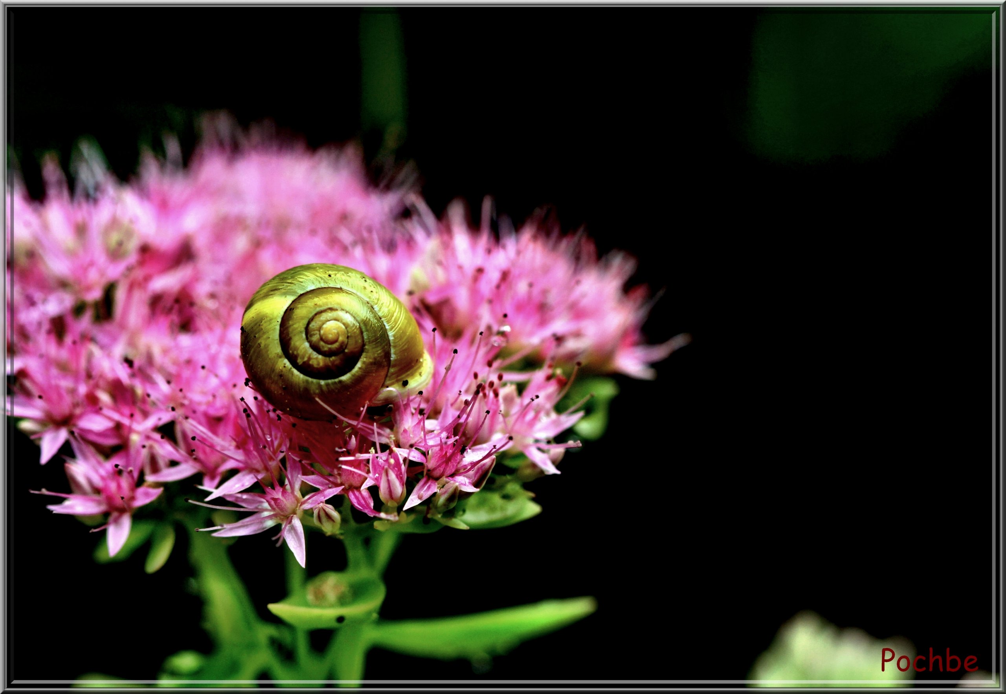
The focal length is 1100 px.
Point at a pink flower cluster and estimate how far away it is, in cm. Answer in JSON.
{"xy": [188, 299], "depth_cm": 13.6}
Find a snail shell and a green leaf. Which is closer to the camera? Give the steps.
Snail shell: pixel (330, 343), depth ≈ 10.5 cm
Green leaf: pixel (479, 630), depth ≈ 13.9 cm
Depths: 10.5 < 13.9
Closer to the camera: snail shell
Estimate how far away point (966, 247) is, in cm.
20.0
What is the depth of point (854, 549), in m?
0.20
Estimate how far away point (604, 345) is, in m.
0.14
